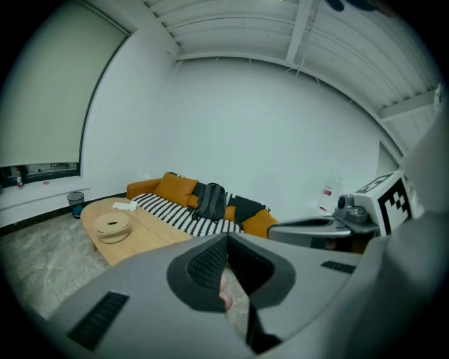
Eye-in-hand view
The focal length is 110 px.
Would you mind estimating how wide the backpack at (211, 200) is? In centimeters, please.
30.8
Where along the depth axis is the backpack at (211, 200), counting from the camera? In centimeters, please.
120.3
